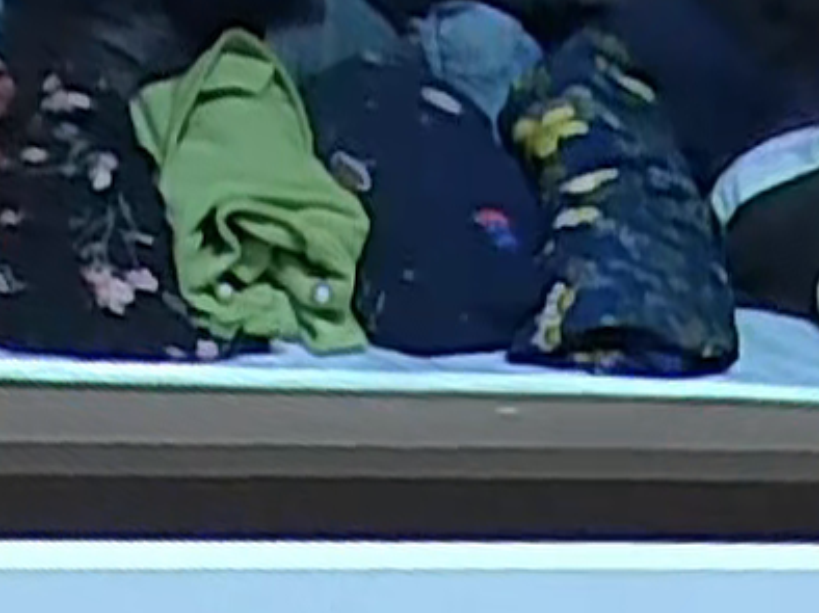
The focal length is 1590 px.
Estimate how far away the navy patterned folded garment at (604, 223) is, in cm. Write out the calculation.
Edges: (608, 32), (624, 376)
Actual size ≈ 17.7 cm
Size in the image = √((624 − 608)² + (376 − 32)²) = 344 px
Depth = focal length × actual size / size in the image = 1590 × 17.7 / 344 = 81.8 cm
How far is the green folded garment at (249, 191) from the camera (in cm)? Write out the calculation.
Edges: (228, 29), (318, 354)
Actual size ≈ 16.8 cm
Size in the image = √((318 − 228)² + (354 − 29)²) = 337 px
Depth = focal length × actual size / size in the image = 1590 × 16.8 / 337 = 79.3 cm
